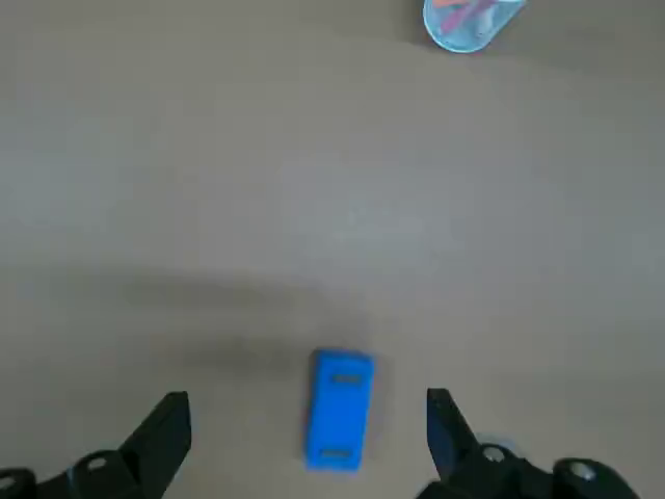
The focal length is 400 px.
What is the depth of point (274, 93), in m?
0.404
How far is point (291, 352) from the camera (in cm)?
40.6
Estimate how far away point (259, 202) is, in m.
0.404
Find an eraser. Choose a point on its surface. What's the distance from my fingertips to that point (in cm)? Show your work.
Where the fingertips would meet: at (311, 392), depth ≈ 15.6 cm
Eraser: at (339, 410), depth ≈ 37.7 cm
Forward = object depth - fingertip depth = 37.7 - 15.6 = 22.1 cm
Right of the fingertips ≈ 1.4 cm
Down from the fingertips ≈ 9.5 cm
Distance = √(forward² + right² + down²) = √(22.1² + 1.4² + 9.5²) = 24.1 cm
